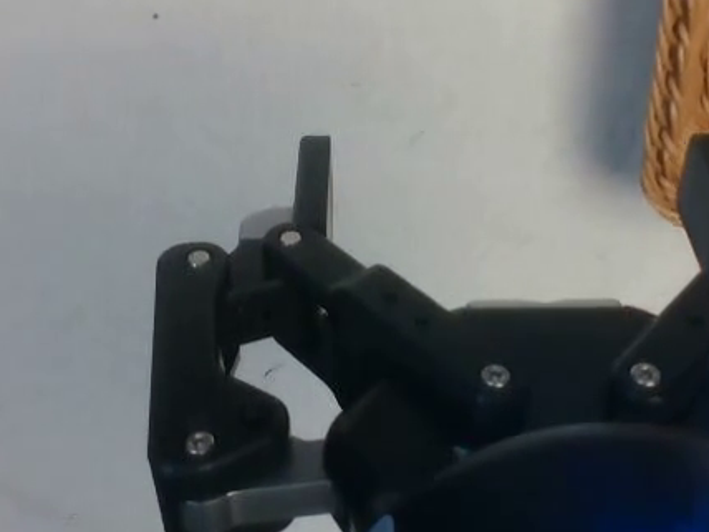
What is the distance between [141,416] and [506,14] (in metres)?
0.330

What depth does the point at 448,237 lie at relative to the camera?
541 mm

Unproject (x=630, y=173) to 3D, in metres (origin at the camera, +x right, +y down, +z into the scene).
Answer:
(0.141, -0.047, 0.513)

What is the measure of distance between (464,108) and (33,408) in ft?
1.070

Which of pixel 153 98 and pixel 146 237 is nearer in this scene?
pixel 153 98

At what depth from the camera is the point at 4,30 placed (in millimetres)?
490

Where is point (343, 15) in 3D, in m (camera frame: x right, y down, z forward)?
(-0.005, -0.117, 0.476)

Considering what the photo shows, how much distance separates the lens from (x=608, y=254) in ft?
1.776

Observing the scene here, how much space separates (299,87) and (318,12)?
0.039 meters

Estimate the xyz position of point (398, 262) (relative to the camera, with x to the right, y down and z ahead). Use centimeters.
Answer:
(2.4, -0.2, 55.0)

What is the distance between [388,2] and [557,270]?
17.5 cm

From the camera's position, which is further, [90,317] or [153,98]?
[90,317]

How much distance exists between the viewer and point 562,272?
0.549 m

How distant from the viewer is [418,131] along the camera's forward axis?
1.663ft

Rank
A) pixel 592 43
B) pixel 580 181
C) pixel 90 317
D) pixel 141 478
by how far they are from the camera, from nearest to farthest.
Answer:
pixel 592 43 < pixel 580 181 < pixel 90 317 < pixel 141 478

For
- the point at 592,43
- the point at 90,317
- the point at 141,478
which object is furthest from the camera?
the point at 141,478

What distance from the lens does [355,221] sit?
0.538 metres

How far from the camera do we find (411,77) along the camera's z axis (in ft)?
1.611

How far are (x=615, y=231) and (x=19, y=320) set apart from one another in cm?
33.9

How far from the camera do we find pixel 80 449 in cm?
64.3

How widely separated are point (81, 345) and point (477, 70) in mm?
282

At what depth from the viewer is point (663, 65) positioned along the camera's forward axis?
41.8 centimetres

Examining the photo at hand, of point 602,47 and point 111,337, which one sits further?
point 111,337
